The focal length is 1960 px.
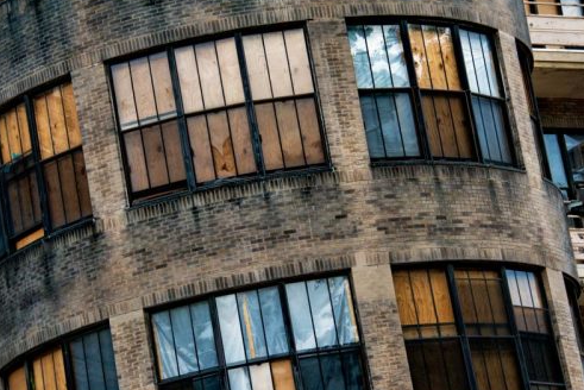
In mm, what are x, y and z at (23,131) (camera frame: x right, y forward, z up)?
(-3896, 28275, 922)

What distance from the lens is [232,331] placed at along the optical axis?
25941 millimetres

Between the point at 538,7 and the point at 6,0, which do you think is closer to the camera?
the point at 6,0

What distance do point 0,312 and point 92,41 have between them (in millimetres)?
4213

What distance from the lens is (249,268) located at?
26058 millimetres

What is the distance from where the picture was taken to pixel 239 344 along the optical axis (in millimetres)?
25867

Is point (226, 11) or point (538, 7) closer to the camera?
point (226, 11)

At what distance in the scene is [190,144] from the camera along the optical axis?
87.8 feet

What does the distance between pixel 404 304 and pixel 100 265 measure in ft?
13.9

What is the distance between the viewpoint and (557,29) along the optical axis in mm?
33060

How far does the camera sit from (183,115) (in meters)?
26.8

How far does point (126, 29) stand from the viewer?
89.7 ft

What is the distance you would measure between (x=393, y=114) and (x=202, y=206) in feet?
9.77

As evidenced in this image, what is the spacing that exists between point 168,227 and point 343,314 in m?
2.67

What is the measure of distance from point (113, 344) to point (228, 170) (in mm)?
2827

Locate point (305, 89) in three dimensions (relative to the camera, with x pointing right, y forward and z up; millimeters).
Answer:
(180, 26897, 1448)

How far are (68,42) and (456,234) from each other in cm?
617

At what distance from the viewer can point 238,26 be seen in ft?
88.4

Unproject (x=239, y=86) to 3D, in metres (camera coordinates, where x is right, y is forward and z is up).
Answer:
(-0.72, 26.83, 1.49)

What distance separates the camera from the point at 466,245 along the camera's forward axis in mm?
26567
